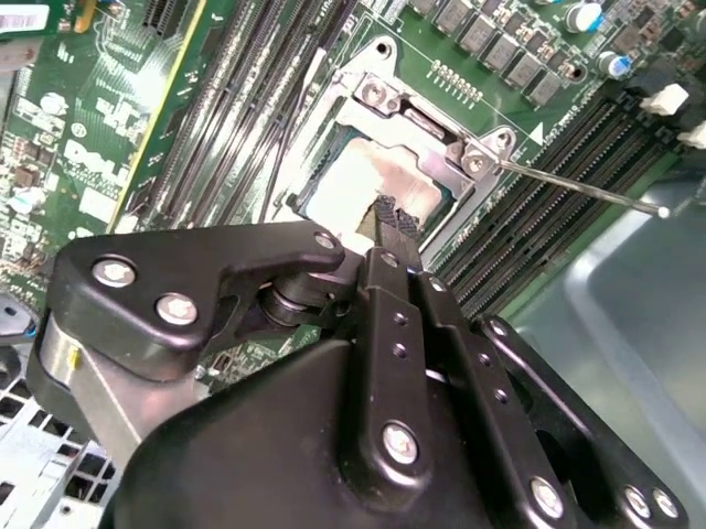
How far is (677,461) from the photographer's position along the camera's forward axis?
122 mm

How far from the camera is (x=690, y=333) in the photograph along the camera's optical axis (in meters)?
0.138

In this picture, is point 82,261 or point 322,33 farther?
point 322,33

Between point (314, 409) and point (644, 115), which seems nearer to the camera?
point (314, 409)

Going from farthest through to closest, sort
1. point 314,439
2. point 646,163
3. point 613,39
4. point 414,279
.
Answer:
point 646,163
point 613,39
point 414,279
point 314,439

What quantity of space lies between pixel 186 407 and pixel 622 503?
0.077 m

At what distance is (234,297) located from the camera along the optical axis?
0.094m

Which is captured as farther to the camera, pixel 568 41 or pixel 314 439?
pixel 568 41

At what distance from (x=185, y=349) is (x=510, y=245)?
0.503 feet

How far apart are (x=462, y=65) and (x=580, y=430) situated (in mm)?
121

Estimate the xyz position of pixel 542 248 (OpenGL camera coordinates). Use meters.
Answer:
(0.083, 0.006, -0.189)

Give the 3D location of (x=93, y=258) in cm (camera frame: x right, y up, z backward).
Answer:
(-4.2, 0.1, -7.1)

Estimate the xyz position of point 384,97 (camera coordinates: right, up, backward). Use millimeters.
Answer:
(12, 58, -153)

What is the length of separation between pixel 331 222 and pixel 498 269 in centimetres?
7.7

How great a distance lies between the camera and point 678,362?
0.447 feet

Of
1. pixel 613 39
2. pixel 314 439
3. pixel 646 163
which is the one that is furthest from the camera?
pixel 646 163

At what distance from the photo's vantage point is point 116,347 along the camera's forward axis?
0.220 ft

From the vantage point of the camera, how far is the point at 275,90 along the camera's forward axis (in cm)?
15.7

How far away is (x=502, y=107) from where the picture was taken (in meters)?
0.160

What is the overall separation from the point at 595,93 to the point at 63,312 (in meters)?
0.174

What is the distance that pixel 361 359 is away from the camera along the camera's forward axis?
7.9 cm

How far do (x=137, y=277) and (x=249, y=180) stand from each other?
0.355 feet

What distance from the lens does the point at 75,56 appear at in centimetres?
15.4
